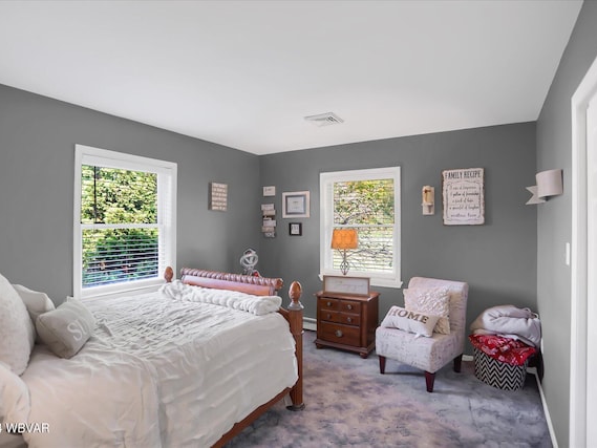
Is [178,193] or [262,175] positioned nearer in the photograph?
[178,193]

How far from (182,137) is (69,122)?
1215 mm

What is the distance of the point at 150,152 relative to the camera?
3714mm

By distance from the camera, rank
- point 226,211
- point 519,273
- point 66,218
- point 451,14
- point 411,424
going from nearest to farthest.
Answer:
point 451,14 < point 411,424 < point 66,218 < point 519,273 < point 226,211

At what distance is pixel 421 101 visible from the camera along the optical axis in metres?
2.98

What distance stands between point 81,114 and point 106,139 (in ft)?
0.93

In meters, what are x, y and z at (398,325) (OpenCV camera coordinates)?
(0.94, 0.96, 3.30)

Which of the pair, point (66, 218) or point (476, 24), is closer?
point (476, 24)

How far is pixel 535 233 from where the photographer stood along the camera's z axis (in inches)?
138

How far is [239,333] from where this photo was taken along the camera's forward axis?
2.32 m

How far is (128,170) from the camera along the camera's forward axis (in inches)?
141

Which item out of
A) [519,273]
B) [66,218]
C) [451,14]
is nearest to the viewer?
[451,14]

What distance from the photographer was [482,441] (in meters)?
2.35

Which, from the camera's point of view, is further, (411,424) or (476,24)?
(411,424)

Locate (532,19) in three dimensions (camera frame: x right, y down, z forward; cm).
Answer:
(119, -104, 179)

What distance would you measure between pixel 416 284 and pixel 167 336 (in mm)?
2700

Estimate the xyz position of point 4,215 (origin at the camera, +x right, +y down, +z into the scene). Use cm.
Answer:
(-221, -6, 266)

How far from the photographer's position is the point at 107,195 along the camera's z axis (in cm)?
344

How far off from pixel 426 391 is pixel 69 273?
3256 mm

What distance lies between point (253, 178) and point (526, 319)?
3.70 meters

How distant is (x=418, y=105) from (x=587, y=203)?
1761 mm

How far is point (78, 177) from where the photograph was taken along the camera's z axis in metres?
3.10

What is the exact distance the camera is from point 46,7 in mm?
1721
